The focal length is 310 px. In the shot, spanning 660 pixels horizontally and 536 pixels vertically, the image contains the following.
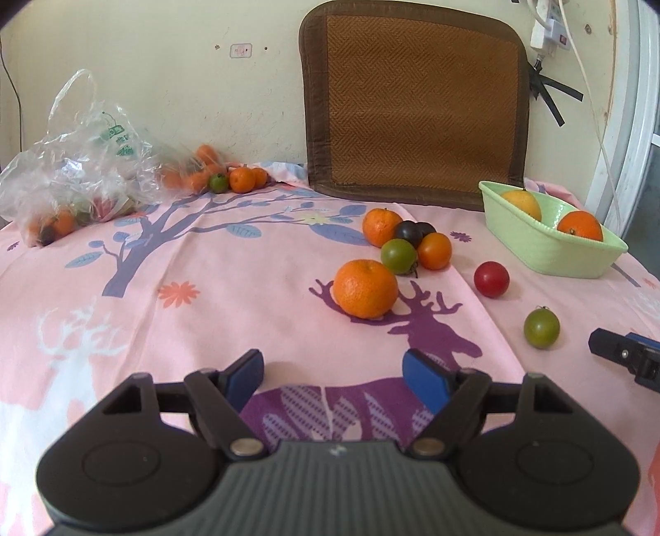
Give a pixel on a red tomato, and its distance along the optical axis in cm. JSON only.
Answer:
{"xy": [491, 279], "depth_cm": 21.4}

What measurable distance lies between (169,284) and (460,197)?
1.323 ft

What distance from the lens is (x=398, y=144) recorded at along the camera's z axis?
1.440 ft

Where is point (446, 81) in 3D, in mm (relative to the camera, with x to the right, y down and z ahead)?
(169, -314, 379)

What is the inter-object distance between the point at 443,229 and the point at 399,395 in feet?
0.768

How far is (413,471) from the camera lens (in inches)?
2.00

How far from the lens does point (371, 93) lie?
39.5 cm

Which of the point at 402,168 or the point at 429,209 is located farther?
the point at 402,168

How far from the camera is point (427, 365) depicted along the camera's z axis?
0.121m

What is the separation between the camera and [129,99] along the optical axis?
13.87 inches

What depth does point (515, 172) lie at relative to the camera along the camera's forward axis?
0.465 m

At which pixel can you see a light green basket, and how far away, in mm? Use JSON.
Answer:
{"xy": [536, 247], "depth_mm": 253}

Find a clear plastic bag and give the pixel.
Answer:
[78,173]

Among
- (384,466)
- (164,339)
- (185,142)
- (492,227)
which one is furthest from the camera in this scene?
(185,142)

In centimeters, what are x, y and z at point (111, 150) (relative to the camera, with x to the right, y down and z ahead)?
(-30.8, -18.2, 30.6)

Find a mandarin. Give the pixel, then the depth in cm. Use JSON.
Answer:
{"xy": [365, 288], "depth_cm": 18.4}

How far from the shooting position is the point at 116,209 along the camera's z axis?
30.1cm

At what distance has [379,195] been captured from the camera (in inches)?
16.00

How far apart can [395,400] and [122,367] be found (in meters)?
0.155

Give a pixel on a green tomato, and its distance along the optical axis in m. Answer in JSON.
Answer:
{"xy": [542, 328], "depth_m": 0.171}

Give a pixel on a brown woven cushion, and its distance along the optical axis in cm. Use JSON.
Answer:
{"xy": [417, 103], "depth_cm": 40.2}

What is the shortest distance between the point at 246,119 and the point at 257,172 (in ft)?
0.321

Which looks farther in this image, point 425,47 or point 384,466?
point 425,47
